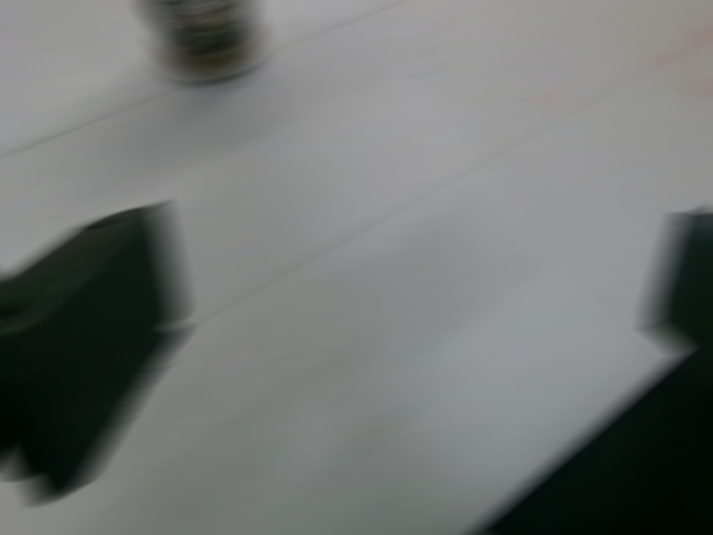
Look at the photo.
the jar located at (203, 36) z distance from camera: 182 mm
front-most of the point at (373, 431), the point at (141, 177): The point at (373, 431)
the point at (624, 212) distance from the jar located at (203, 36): 182 mm
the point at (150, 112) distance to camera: 198 mm
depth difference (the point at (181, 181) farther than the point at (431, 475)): 32 mm
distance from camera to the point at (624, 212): 199 mm
